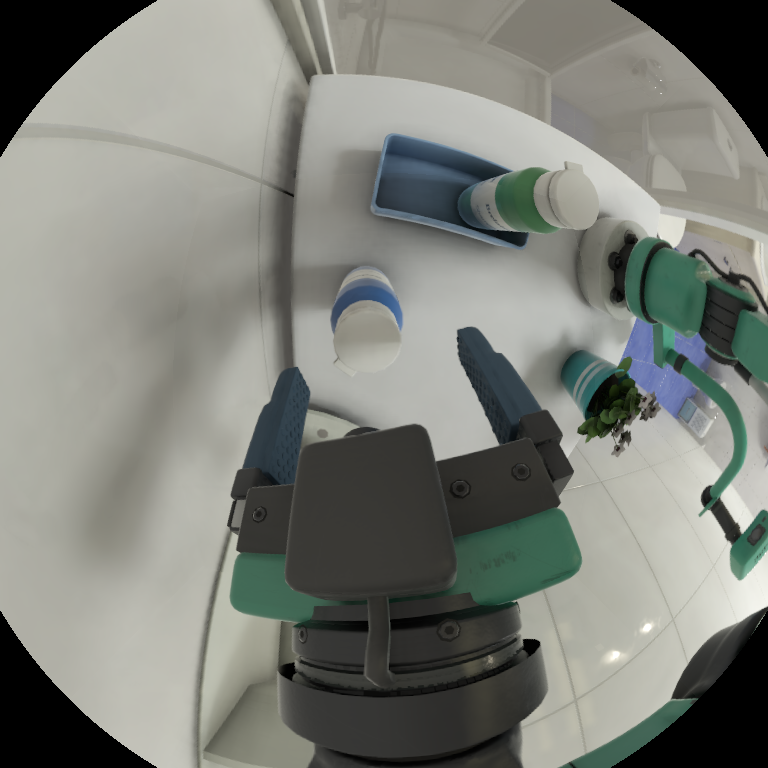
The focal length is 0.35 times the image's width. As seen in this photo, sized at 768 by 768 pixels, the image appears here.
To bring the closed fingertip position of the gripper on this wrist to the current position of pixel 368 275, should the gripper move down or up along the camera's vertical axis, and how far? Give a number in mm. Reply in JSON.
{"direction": "up", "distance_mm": 74}

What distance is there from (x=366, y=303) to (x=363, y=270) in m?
0.094

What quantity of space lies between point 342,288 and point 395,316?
53mm

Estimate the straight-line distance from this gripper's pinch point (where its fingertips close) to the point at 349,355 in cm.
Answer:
2.7

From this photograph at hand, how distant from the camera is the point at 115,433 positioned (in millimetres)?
70

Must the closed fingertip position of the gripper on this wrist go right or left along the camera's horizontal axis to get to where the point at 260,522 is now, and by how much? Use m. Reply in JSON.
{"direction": "left", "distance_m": 0.029}

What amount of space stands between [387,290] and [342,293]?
0.099ft

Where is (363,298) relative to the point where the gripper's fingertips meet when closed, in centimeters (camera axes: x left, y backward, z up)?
(1.0, -2.9, 4.1)

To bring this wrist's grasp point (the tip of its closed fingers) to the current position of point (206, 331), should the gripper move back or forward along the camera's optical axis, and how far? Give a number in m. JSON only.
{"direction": "forward", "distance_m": 0.020}

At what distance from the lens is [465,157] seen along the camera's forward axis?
0.171 metres

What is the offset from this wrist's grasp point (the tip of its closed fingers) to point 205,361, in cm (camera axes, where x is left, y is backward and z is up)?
(11.6, -2.3, 0.4)

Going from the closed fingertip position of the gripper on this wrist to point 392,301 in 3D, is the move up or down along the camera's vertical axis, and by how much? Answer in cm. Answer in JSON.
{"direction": "up", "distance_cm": 4.2}

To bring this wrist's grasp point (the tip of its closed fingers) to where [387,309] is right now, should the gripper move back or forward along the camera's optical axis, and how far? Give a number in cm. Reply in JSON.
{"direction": "forward", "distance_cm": 2.5}

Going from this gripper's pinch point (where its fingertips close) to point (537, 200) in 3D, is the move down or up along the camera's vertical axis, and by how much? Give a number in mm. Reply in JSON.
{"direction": "up", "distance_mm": 99}

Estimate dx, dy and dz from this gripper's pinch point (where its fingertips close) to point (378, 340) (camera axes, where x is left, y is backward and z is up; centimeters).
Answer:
(0.1, -1.7, 1.3)

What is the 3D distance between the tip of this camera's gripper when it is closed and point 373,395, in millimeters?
235

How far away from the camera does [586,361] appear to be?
31.3 cm

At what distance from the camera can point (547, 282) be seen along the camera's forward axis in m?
0.286

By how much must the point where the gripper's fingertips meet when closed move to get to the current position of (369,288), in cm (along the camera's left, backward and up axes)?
(0.7, -3.5, 5.0)

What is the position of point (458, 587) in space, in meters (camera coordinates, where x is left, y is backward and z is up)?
(-0.013, -0.037, -0.036)
